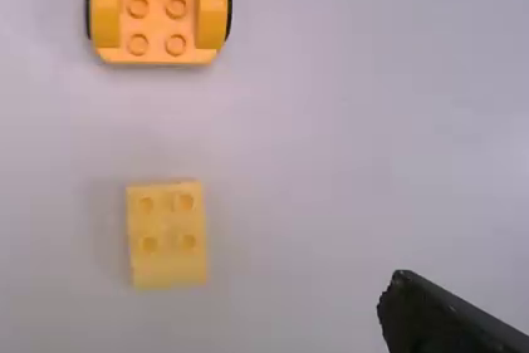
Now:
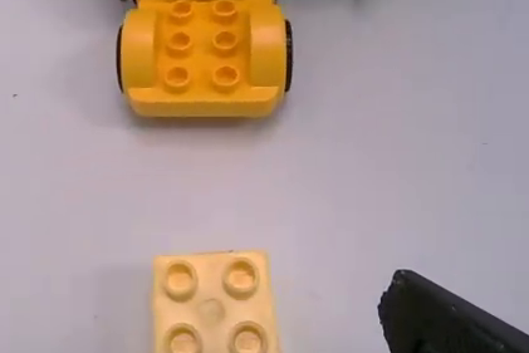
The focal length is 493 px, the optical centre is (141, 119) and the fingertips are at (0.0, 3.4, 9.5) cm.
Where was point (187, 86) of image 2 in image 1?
[146, 51]
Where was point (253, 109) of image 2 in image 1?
[198, 64]
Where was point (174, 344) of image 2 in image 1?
[142, 249]
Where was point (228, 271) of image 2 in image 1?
[176, 204]
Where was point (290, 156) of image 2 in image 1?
[222, 91]
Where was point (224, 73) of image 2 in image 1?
[176, 40]
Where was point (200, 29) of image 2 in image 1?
out of view
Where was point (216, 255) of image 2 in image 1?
[169, 191]
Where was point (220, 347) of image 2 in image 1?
[171, 249]
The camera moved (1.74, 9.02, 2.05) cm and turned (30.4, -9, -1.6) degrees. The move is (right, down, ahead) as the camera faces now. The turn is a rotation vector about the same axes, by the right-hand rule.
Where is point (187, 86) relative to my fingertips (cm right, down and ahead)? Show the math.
In image 1: (146, 51)
Lens distortion: small
Without the rotation = (146, 51) rotated by (-30.4, 9, 1.6) degrees = (228, 327)
Shift in y = 327 - 86 = 241 px
Pixels from centre = 327 - 119 = 208 px
Depth = (focal length * move down - pixels from centre * move ahead) / shift = (493 * 9.02 - 208 * 2.05) / 241 = (4446.86 - 426.4) / 241 = 4020.46 / 241 = 16.7 cm
Right of the camera = (x - centre x) * depth / focal length = (187 - 141) * 16.7 / 493 = 1.6 cm
Down from the camera = (y - centre y) * depth / focal length = (86 - 119) * 16.7 / 493 = -1.1 cm
Offset = (right, down, depth) - fingertips = (1.6, -1.1, 16.7) - (0.0, 3.4, 9.5) = (1.6, -4.5, 7.2) cm
Is that point where the fingertips would close? no
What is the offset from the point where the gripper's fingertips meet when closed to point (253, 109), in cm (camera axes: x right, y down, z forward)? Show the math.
In image 1: (198, 64)
Lens distortion: small
Without the rotation = (198, 64) rotated by (-30.4, 9, 1.6) degrees = (287, 345)
Shift in y = 345 - 109 = 236 px
Pixels from centre = 345 - 119 = 226 px
Depth = (focal length * move down - pixels from centre * move ahead) / shift = (493 * 9.02 - 226 * 2.05) / 236 = (4446.86 - 463.3) / 236 = 3983.56 / 236 = 16.9 cm
Right of the camera = (x - centre x) * depth / focal length = (253 - 141) * 16.9 / 493 = 3.8 cm
Down from the camera = (y - centre y) * depth / focal length = (109 - 119) * 16.9 / 493 = -0.3 cm
Offset = (right, down, depth) - fingertips = (3.8, -0.3, 16.9) - (0.0, 3.4, 9.5) = (3.8, -3.7, 7.4) cm
Is that point where the fingertips would close? no
